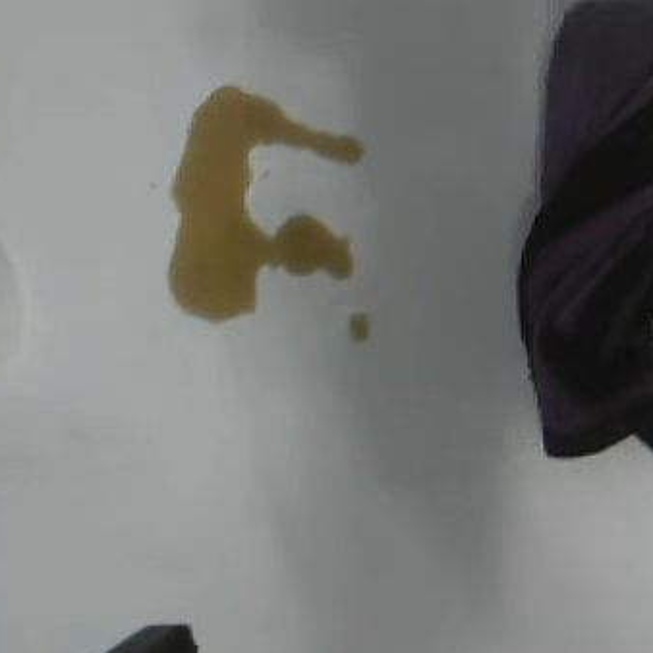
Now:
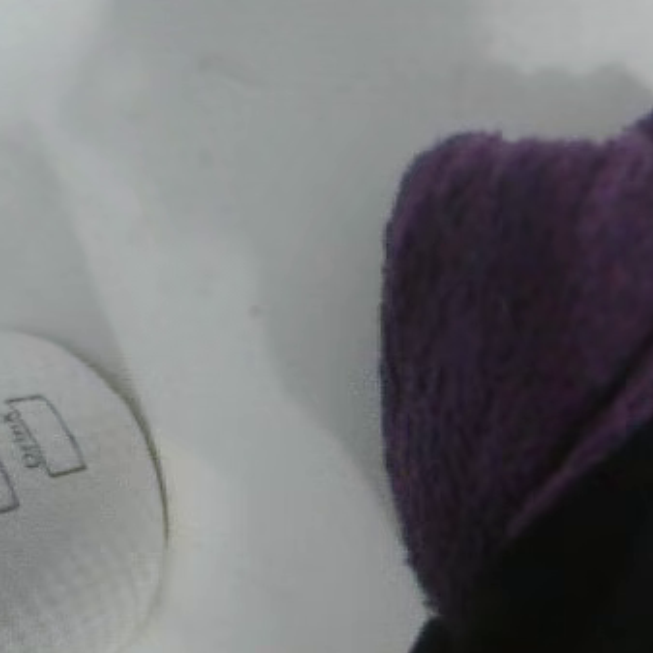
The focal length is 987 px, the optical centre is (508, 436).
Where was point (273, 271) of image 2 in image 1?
[23, 180]
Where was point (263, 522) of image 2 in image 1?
[39, 278]
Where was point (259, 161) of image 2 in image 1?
[12, 141]
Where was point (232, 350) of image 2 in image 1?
[16, 214]
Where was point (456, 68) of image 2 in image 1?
[62, 90]
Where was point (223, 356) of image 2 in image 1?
[14, 217]
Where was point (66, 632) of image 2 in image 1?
out of view
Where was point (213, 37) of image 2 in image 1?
out of view
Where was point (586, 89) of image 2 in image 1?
[98, 86]
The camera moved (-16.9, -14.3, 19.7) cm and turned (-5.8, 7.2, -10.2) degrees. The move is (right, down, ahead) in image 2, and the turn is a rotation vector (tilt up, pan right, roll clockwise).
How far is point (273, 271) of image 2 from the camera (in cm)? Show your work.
In image 1: (23, 180)
Lens distortion: small
With the camera's turn undone = (23, 180) rotated by (5.8, -7.2, 10.2) degrees = (-94, -57)
Parallax in x = -94 - 273 = -367 px
Pixels from centre = -94 - 508 = -602 px
Depth = (focal length * move right - pixels from centre * move ahead) / parallax = (987 * (-16.9) - (-602) * 19.7) / (-367) = (-16680.3 - (-11859.4)) / (-367) = -4820.9 / (-367) = 13.1 cm
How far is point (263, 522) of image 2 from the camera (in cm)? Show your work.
In image 1: (39, 278)
Lens distortion: small
With the camera's turn undone = (39, 278) rotated by (5.8, -7.2, 10.2) degrees = (-89, 57)
Parallax in y = 57 - 522 = -465 px
Pixels from centre = 57 - 436 = -379 px
Depth = (focal length * move down - pixels from centre * move ahead) / parallax = (987 * (-14.3) - (-379) * 19.7) / (-465) = (-14114.1 - (-7466.3)) / (-465) = -6647.8 / (-465) = 14.3 cm
